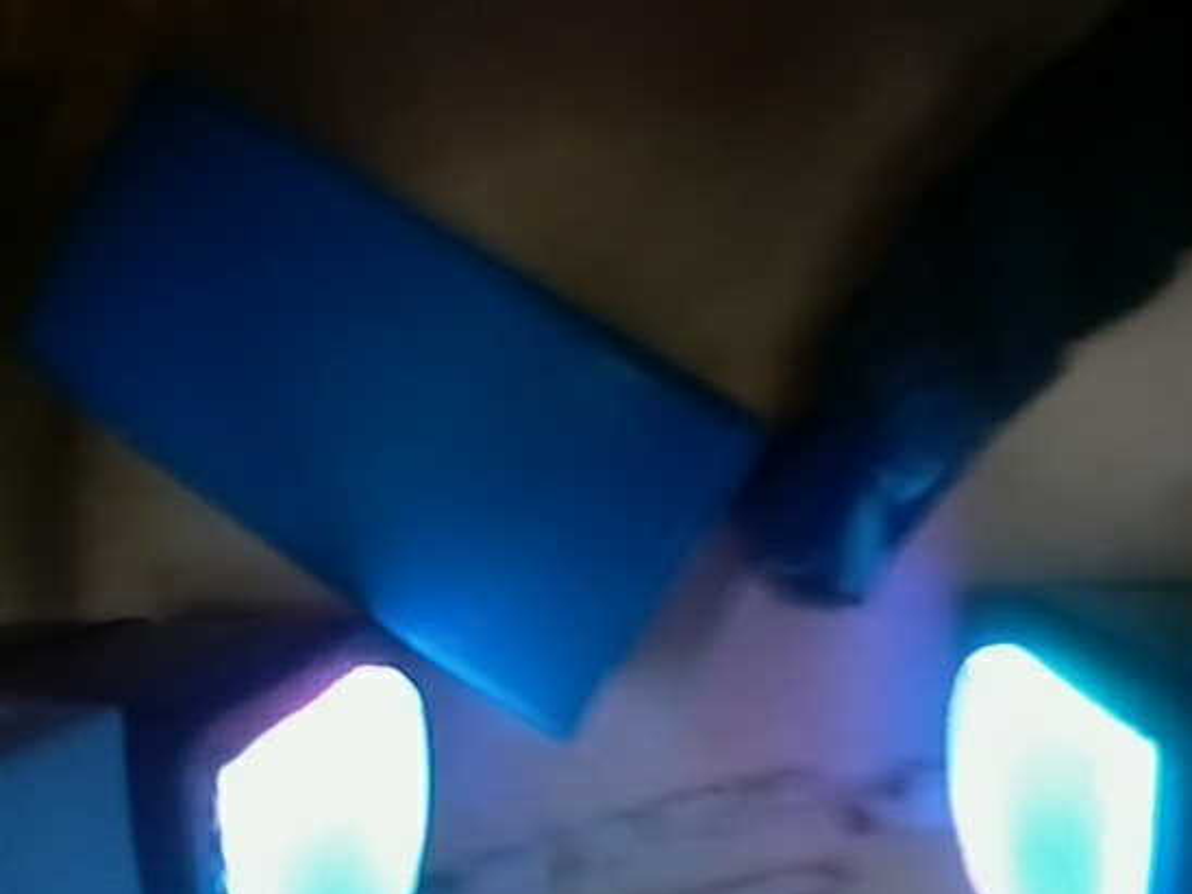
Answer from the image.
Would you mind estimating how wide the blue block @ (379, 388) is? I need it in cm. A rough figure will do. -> 4 centimeters.
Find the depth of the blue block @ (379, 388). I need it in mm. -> 71 millimeters.
